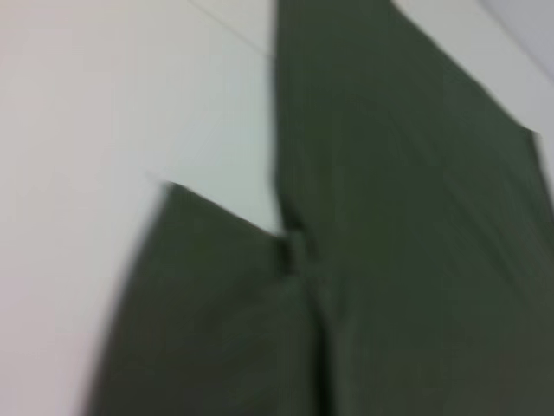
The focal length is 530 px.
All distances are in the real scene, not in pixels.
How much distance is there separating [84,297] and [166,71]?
15.7 centimetres

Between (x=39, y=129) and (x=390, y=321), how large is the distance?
248mm

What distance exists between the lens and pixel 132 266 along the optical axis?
24.3 centimetres

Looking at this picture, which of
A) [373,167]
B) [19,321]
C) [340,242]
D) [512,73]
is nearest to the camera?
[19,321]

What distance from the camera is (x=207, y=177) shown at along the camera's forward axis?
11.96 inches

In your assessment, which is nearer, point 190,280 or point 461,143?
point 190,280

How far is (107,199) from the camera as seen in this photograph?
25.0 cm

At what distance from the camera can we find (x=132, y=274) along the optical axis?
0.241 meters

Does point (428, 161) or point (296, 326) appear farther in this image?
point (428, 161)

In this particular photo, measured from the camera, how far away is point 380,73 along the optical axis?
1.809 feet

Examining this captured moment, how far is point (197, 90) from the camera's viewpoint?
0.333 metres

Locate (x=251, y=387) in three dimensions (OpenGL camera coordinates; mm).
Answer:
(-9, -86, -259)

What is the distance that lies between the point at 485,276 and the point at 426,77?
266 mm

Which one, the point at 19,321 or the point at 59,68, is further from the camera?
the point at 59,68

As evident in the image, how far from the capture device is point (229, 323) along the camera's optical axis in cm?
26.7

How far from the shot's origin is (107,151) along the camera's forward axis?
26.3 cm

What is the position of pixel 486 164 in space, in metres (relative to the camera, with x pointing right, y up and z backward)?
(0.265, 0.058, -0.652)

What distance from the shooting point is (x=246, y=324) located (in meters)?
0.274

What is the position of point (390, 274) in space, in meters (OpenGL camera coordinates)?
(0.088, -0.046, -0.388)

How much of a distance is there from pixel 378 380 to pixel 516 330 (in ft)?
0.761

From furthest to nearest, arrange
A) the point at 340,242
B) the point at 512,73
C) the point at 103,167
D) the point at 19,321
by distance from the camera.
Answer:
the point at 512,73, the point at 340,242, the point at 103,167, the point at 19,321

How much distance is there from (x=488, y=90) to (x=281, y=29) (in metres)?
0.494

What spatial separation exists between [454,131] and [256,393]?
1.532 ft
